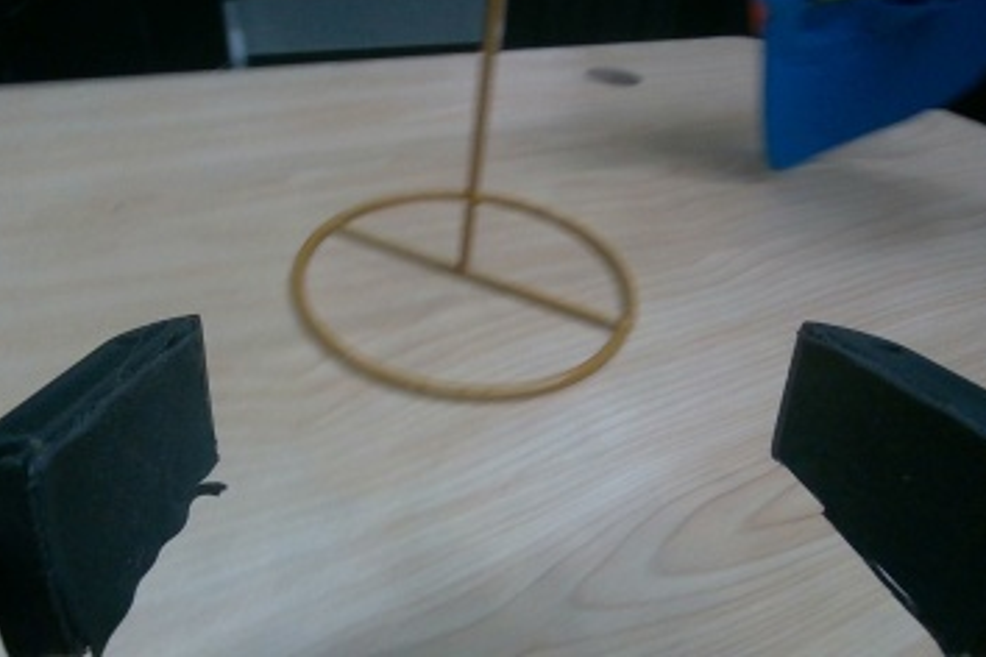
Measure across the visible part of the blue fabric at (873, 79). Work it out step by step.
Actual size ≈ 12.1 cm
Edges: (767, 79), (979, 79)
Apparent size = 979 - 767 = 212 px
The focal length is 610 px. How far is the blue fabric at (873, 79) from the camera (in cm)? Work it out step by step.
Depth = focal length * actual size / apparent size = 610 * 12.1 / 212 = 34.8 cm
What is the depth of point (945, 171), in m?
0.428
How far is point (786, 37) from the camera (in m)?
0.350
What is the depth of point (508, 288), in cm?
28.3
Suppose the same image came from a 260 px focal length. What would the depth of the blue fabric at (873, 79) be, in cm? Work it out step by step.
Depth = focal length * actual size / apparent size = 260 * 12.1 / 212 = 14.8 cm
